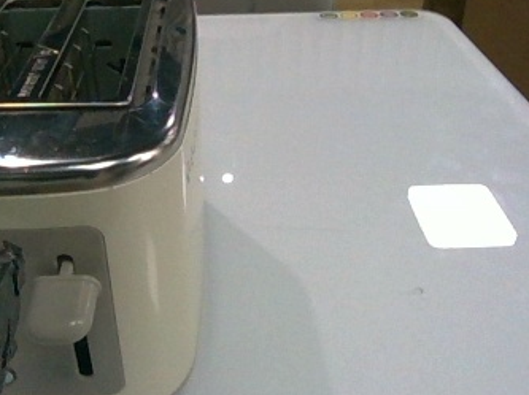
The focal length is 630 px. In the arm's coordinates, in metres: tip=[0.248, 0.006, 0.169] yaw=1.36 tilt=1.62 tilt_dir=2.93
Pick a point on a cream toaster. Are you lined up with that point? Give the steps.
Cream toaster: at (34, 199)
Going straight down, the gripper lands: below the image
Gap right in the image: about -0.080 m
Gap up in the image: about 0.131 m
Image right, in the arm's axes = (cos(yaw), sin(yaw)) = (cos(1.36), sin(1.36)) = (0.209, 0.978)
Image up, in the arm's axes = (-sin(yaw), cos(yaw)) = (-0.978, 0.209)
Move = gap right * image right + gap up * image up = -0.080 * (0.209, 0.978) + 0.131 * (-0.978, 0.209) = (-0.145, -0.051) m
Target = tip + move = (0.248, 0.006) + (-0.145, -0.051) = (0.103, -0.045) m
Length of the move = sqrt((-0.145)^2 + (-0.051)^2) = 0.154 m
Lined up (within 0.02 m)? 0.154 >= 0.02, so no
